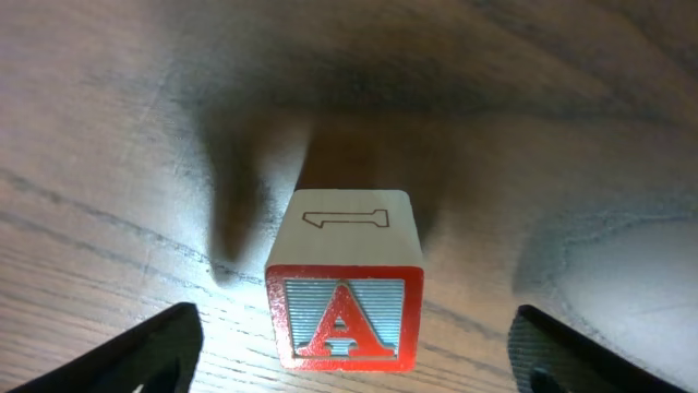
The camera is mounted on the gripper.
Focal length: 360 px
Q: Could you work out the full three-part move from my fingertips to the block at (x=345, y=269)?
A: left: 0.0 centimetres, up: 3.2 centimetres, back: 1.9 centimetres
